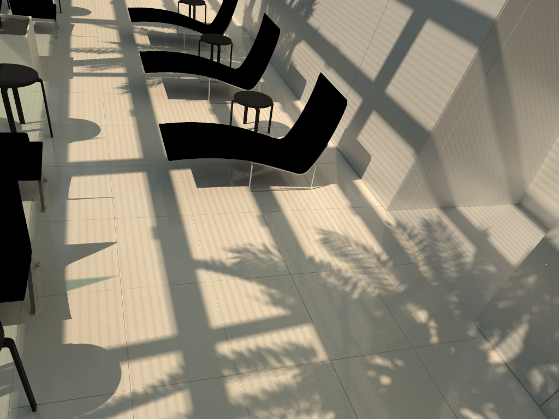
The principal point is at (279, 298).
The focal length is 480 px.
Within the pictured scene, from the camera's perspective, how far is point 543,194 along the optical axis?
629 cm

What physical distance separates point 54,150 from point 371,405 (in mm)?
4936

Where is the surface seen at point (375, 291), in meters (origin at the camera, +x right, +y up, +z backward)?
(0.97, 0.07, -4.84)

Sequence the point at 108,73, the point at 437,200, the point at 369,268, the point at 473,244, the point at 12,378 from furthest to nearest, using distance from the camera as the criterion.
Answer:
the point at 108,73 → the point at 437,200 → the point at 473,244 → the point at 369,268 → the point at 12,378

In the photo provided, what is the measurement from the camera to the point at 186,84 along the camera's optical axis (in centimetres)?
815

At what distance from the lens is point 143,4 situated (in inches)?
448

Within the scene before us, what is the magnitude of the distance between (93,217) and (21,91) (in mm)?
3471

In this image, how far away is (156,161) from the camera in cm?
611

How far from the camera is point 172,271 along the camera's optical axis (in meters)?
4.62

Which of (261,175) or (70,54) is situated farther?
(70,54)

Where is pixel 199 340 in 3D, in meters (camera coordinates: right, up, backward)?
(-0.68, -0.36, -4.04)

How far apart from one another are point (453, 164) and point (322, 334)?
3042 mm

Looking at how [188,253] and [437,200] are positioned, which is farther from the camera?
[437,200]

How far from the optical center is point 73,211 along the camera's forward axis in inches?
200

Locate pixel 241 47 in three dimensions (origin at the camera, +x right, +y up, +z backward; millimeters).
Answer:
(-803, 5315, -10078)

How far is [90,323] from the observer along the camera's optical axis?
4001 mm

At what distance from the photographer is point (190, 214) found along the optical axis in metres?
5.38

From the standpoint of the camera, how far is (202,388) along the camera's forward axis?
3692mm

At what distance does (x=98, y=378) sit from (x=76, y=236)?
1.83 meters

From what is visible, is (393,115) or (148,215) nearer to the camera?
(148,215)

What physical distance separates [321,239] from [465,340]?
1.88m

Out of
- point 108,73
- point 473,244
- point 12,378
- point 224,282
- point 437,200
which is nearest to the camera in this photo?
point 12,378

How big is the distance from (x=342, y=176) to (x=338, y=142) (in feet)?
2.94
